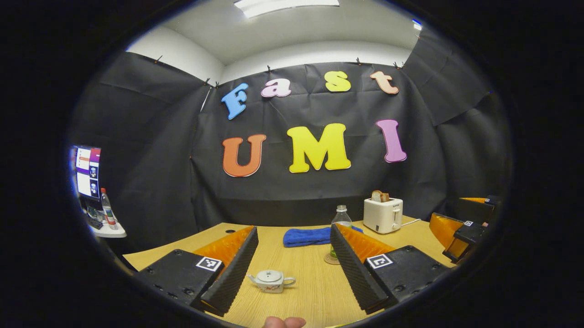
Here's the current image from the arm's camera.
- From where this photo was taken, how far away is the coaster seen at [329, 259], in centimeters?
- Approx. 34.9 cm.
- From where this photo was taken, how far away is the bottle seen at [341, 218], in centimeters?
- Approx. 34.3 cm.
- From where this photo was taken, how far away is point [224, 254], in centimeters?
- Approx. 8.3 cm.
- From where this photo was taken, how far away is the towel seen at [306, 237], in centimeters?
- Approx. 49.2 cm.
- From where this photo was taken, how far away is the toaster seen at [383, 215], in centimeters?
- Approx. 45.4 cm.
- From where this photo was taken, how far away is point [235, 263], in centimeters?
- Approx. 7.3 cm.
